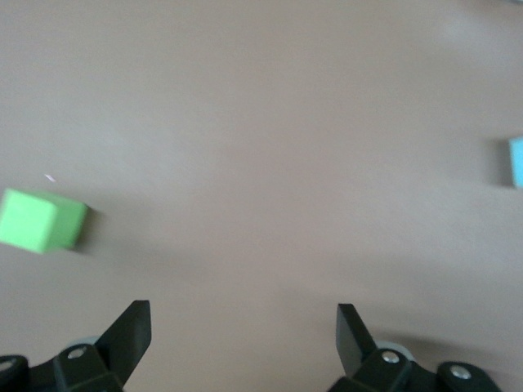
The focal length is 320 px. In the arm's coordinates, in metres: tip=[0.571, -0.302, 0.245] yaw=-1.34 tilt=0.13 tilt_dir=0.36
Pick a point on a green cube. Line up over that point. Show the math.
Green cube: at (41, 222)
Where the gripper would land: (260, 255)
Offset right in the image: about -0.249 m
Offset up in the image: about 0.049 m
Image right, in the arm's axes = (cos(yaw), sin(yaw)) = (cos(-1.34), sin(-1.34)) = (0.229, -0.973)
Image up, in the arm's axes = (-sin(yaw), cos(yaw)) = (0.973, 0.229)
Move = offset right * image right + offset up * image up = -0.249 * (0.229, -0.973) + 0.049 * (0.973, 0.229) = (-0.009, 0.253) m
Target = tip + move = (0.571, -0.302) + (-0.009, 0.253) = (0.562, -0.049) m
Length of the move = sqrt((-0.009)^2 + 0.253^2) = 0.253 m
Lined up already (within 0.02 m)? 0.253 >= 0.02, so no
